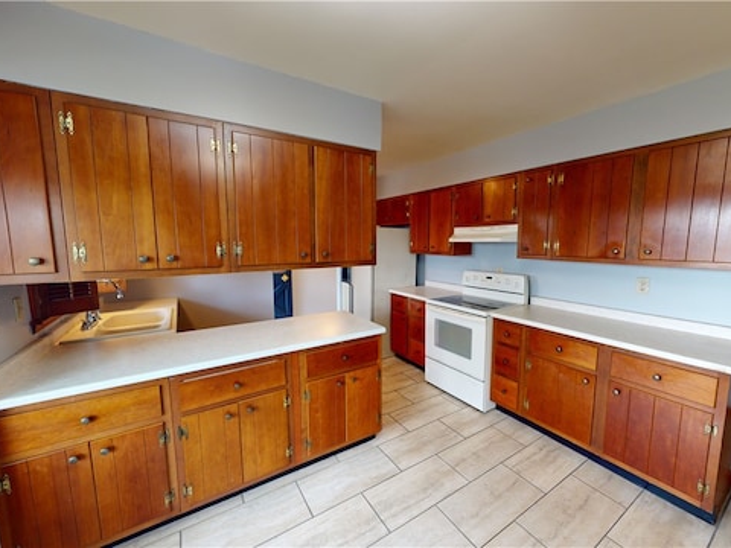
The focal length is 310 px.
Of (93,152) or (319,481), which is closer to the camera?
(93,152)

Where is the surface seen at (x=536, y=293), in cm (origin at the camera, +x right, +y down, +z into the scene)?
(169, 18, 296)

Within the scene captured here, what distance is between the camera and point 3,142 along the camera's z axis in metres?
1.40

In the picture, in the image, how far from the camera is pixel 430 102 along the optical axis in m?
2.21

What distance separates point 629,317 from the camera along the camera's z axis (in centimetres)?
235

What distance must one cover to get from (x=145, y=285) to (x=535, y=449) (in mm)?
4312

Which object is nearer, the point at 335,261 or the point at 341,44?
the point at 341,44

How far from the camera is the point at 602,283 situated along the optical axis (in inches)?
98.5

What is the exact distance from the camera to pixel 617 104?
2.11 m

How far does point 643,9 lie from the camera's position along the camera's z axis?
1269 millimetres

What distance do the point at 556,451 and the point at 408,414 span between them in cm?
117

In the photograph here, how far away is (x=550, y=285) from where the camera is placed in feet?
9.37

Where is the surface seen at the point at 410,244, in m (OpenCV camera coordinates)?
(0.61, -0.39, 4.04)

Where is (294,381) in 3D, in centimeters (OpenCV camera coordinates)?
(-43, 68, 201)

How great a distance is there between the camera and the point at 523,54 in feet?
5.30

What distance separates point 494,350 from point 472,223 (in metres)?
1.29

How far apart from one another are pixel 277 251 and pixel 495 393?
2.24 m

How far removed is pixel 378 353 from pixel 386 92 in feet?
5.97

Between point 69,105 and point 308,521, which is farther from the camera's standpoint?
point 308,521

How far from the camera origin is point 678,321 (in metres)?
2.10

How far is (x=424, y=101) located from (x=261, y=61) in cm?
108
